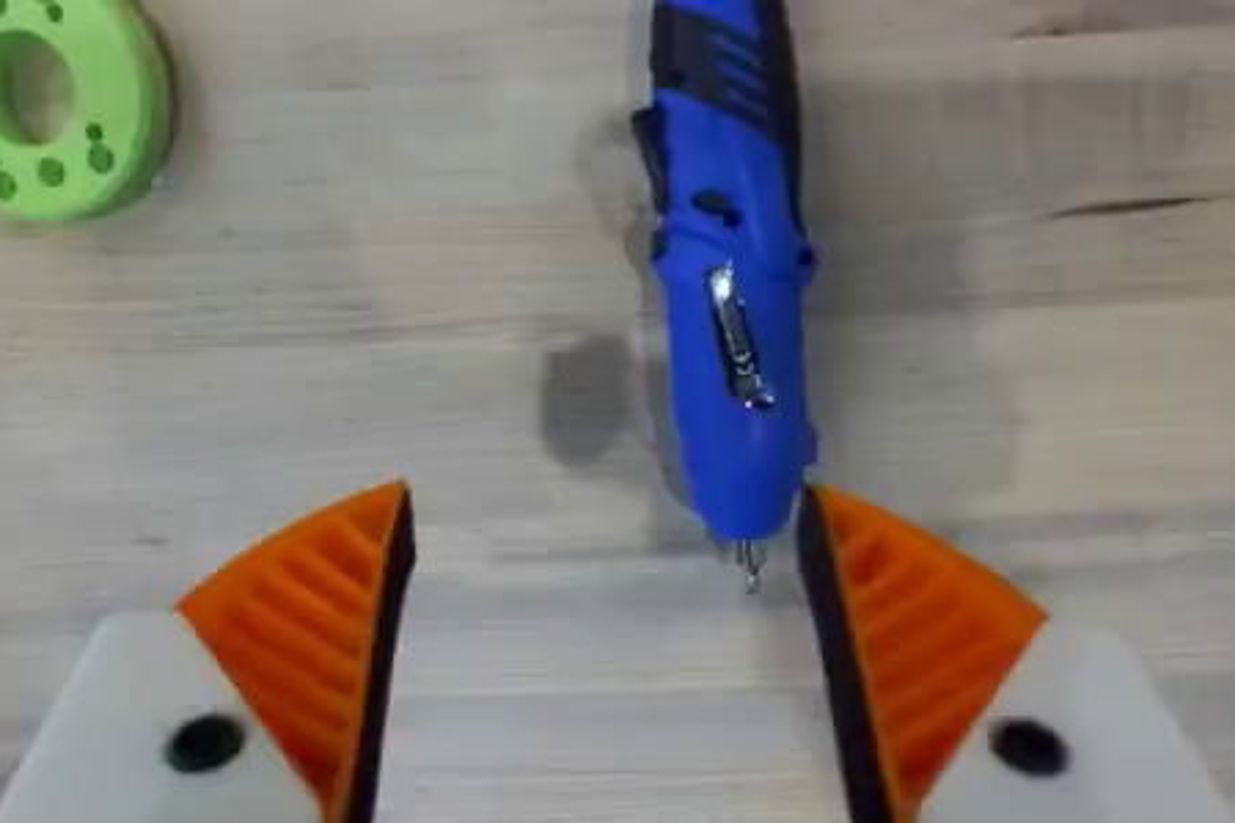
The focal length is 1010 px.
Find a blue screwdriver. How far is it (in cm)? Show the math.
Pixel: (716, 127)
Edge pixels: (665, 300), (808, 284)
Size in the image = √((808 - 665)² + (300 - 284)²) = 144 px
Actual size ≈ 4.8 cm
Distance = focal length × actual size / size in the image = 1010 × 4.8 / 144 = 33.7 cm
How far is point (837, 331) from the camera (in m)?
0.371
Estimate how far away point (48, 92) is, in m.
0.364
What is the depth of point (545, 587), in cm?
40.1
